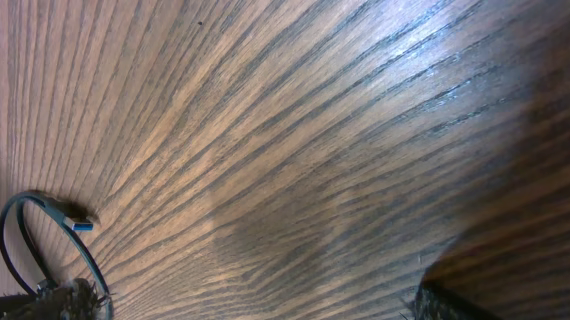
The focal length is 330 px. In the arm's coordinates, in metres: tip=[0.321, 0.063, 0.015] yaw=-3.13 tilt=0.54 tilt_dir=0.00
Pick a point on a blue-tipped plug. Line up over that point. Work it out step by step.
Blue-tipped plug: at (81, 222)
Spot straight below the gripper: (301, 249)
Error right in the image ~ -0.154 m
Error up in the image ~ -0.042 m, after correcting for the viewing angle (in raw pixels, the point is above the landing spot)
Image right, in the arm's axes = (cos(yaw), sin(yaw)) = (cos(-3.13), sin(-3.13)) = (-1.000, -0.012)
Image up, in the arm's axes = (-sin(yaw), cos(yaw)) = (0.012, -1.000)
Move = error right * image right + error up * image up = -0.154 * (-1.000, -0.012) + (-0.042) * (0.012, -1.000) = (0.153, 0.044) m
Target = tip + move = (0.321, 0.063) + (0.153, 0.044) = (0.474, 0.107) m
Length of the move = sqrt(0.153**2 + 0.044**2) = 0.159 m
Lined up to begin with (within 0.02 m)? 0.159 >= 0.02, so no
